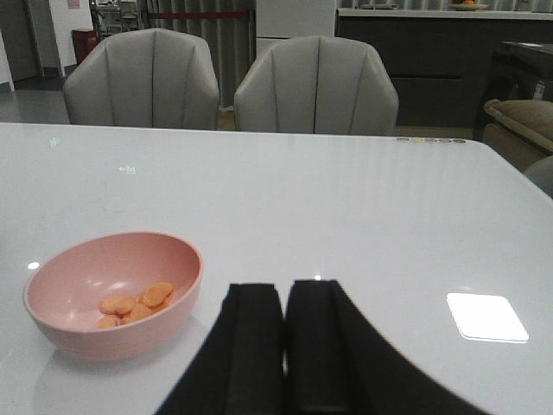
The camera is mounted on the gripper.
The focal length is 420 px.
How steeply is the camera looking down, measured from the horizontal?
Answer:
27°
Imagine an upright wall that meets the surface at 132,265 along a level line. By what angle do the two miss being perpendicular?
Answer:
57°
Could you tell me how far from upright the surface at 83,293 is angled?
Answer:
37°
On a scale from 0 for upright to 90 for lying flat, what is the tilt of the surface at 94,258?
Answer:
24°
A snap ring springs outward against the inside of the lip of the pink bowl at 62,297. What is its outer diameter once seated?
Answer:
12.5 centimeters
